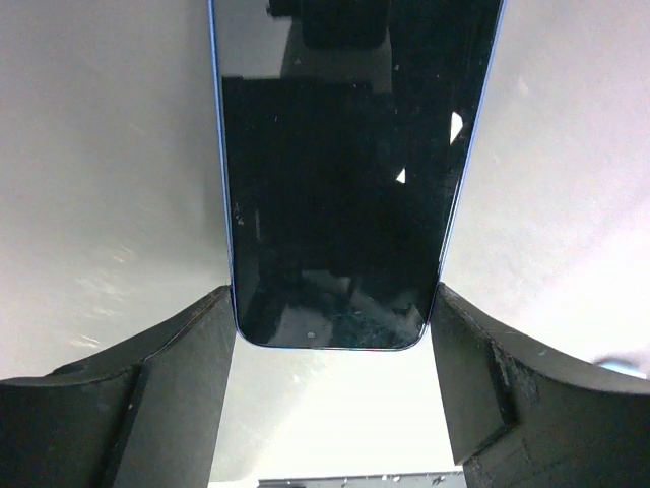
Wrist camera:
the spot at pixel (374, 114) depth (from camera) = 0.108 m
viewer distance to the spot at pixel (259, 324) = 0.145 m
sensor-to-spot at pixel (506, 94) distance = 0.142 m
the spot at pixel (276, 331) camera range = 0.147 m
